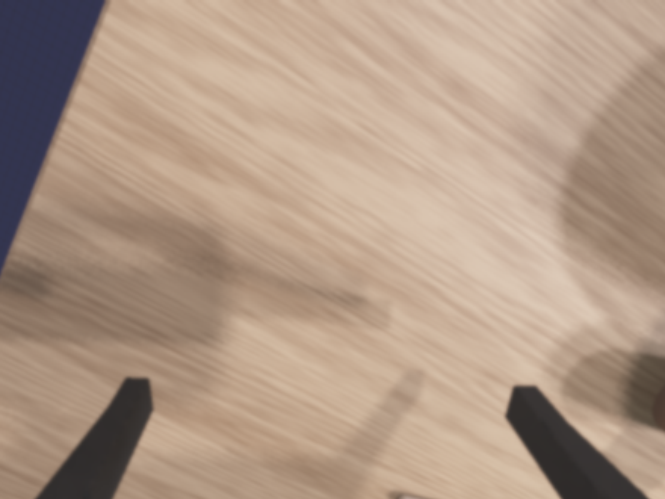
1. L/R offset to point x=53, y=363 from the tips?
Left 8.4 cm
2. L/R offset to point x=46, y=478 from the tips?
Left 9.6 cm
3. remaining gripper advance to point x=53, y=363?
3.4 cm
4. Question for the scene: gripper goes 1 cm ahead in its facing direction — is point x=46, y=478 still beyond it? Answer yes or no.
Yes
